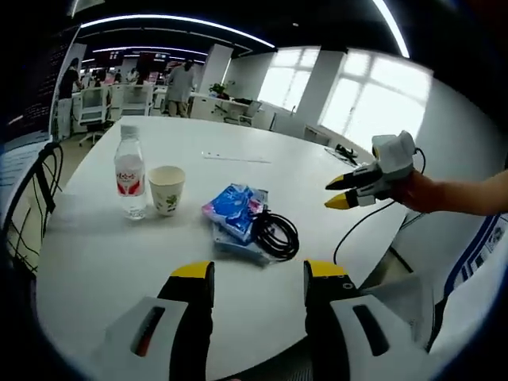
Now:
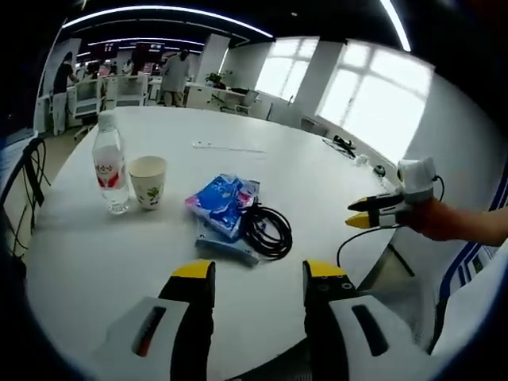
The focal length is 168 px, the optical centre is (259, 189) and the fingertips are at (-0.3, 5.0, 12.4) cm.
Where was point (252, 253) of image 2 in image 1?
[264, 254]
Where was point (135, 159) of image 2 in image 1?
[154, 168]
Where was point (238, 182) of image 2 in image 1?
[249, 191]
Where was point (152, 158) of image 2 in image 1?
[170, 167]
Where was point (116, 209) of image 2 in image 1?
[134, 214]
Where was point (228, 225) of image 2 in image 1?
[241, 229]
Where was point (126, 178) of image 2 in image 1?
[145, 186]
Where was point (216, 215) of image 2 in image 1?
[231, 220]
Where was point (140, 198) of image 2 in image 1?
[159, 204]
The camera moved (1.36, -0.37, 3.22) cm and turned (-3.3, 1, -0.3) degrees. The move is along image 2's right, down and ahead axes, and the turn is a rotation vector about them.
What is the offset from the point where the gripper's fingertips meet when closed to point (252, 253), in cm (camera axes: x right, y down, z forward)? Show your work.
In image 1: (264, 254)
Lens distortion: too large to triangulate
Depth by eye ≈ 26.1 cm
Right of the camera ≈ -1.1 cm
Down from the camera ≈ 10.5 cm
From the fingertips = (right, down, depth) − fingertips = (-1.1, 10.5, 26.1) − (-0.3, 5.0, 12.4) = (-0.8, 5.5, 13.7) cm
If I closed now, would that point be between the fingertips? no
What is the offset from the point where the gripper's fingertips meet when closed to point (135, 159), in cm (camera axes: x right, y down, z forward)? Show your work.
In image 1: (154, 168)
Lens distortion: too large to triangulate
Depth by eye ≈ 23.3 cm
Right of the camera ≈ -21.8 cm
Down from the camera ≈ -5.1 cm
From the fingertips = (right, down, depth) − fingertips = (-21.8, -5.1, 23.3) − (-0.3, 5.0, 12.4) = (-21.5, -10.1, 10.9) cm
If I closed now, would that point be between the fingertips? no
